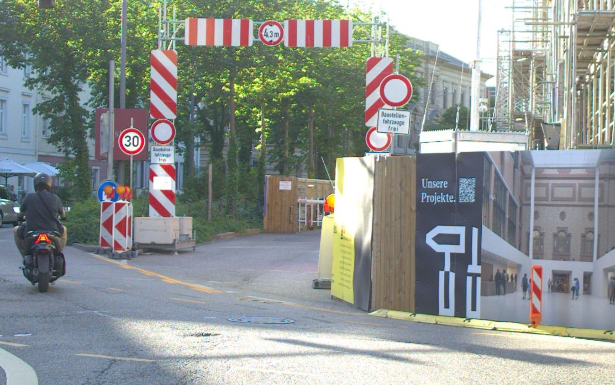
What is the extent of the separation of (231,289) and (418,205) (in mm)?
4659

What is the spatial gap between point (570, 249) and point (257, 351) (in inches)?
170

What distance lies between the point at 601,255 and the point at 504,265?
55.4 inches

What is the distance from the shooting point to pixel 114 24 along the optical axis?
5618 cm

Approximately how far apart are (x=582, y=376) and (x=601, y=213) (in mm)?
4386

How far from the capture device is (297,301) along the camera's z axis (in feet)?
69.6

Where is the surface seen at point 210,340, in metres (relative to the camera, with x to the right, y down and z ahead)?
(-0.98, 1.50, 15.88)

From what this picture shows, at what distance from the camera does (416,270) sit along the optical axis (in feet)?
63.8

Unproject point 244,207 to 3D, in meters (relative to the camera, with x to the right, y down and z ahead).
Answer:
(-2.20, 0.53, 54.71)

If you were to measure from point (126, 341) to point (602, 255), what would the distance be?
5.28 meters

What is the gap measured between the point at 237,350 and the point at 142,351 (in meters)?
0.92

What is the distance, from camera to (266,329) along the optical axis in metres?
17.0

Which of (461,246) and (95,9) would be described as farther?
(95,9)

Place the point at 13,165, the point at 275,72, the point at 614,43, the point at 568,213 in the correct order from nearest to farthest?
the point at 568,213
the point at 614,43
the point at 275,72
the point at 13,165

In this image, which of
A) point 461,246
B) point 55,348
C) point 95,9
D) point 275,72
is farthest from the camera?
point 275,72

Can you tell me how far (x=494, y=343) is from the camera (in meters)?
15.7

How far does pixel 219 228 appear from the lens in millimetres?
44889

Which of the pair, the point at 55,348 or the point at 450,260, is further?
the point at 450,260

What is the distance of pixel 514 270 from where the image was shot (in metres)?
18.0

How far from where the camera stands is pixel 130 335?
16.3 metres

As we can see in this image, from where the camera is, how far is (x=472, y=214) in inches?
734

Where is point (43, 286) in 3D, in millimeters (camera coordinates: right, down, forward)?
(-3894, 1372, 23166)

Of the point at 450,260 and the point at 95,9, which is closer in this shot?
the point at 450,260
